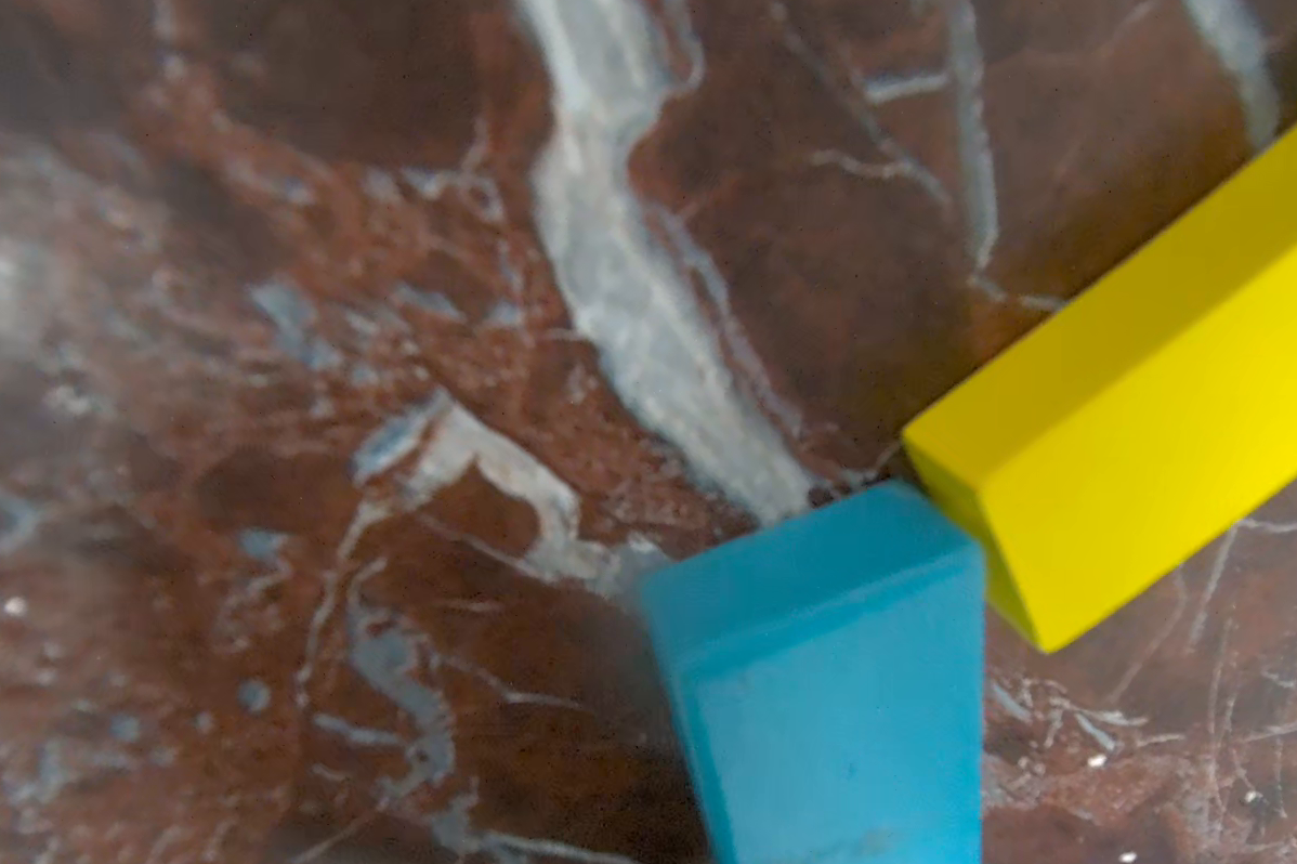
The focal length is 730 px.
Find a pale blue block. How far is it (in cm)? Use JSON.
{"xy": [819, 626], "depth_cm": 6.3}
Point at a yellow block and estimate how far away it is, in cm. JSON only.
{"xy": [1281, 315], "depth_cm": 6.4}
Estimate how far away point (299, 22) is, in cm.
4.6
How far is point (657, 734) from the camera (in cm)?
8.2
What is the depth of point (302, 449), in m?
0.057
